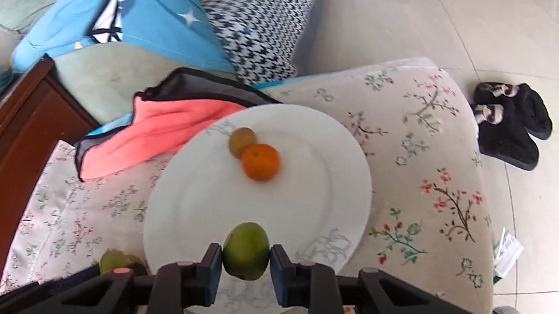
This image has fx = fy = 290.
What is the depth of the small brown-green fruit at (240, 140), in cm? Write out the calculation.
True size ≈ 2.8 cm
Edge pixels: (229, 151), (252, 130)
Size in pixels = sqrt((252 - 229)^2 + (151 - 130)^2) = 31 px
Depth = focal length * true size / size in pixels = 290 * 2.8 / 31 = 26.2 cm
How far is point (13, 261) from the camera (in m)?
0.336
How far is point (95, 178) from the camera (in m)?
0.391
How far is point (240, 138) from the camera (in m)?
0.258
